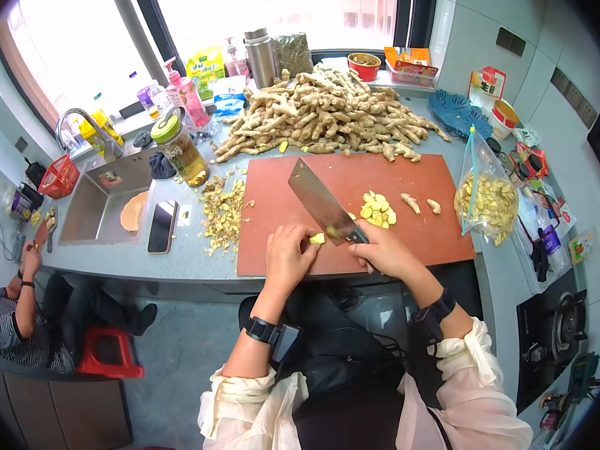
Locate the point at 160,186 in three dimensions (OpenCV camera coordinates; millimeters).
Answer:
(-413, -112, 586)

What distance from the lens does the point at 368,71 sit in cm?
63.4

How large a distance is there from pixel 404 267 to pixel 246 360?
29.4 cm

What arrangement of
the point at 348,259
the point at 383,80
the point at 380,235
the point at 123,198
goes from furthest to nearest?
the point at 123,198 → the point at 383,80 → the point at 348,259 → the point at 380,235

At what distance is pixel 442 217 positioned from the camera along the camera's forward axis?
0.46 metres

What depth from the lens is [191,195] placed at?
56.1 centimetres

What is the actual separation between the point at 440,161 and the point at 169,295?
1485 millimetres

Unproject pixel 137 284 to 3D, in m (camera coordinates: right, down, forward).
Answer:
(-1.072, 0.401, 1.207)

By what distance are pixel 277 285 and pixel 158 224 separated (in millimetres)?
380

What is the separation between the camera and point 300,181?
46.4cm

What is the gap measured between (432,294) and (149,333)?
154.8 centimetres

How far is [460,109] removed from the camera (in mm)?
631

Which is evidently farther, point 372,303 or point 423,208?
point 372,303

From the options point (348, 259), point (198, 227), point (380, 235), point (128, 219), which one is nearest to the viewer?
point (380, 235)

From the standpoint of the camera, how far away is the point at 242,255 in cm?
46.6

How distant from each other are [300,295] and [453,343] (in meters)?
0.41

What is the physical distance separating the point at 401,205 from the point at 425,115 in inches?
19.37

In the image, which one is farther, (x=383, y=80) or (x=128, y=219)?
(x=128, y=219)

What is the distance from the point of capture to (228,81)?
66.2cm

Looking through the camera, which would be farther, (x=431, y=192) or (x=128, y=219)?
(x=128, y=219)

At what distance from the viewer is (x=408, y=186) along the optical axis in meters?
0.50

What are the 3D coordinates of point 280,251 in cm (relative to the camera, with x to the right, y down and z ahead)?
(-3.4, 4.6, 39.7)

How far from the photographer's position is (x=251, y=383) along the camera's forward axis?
29.1 centimetres
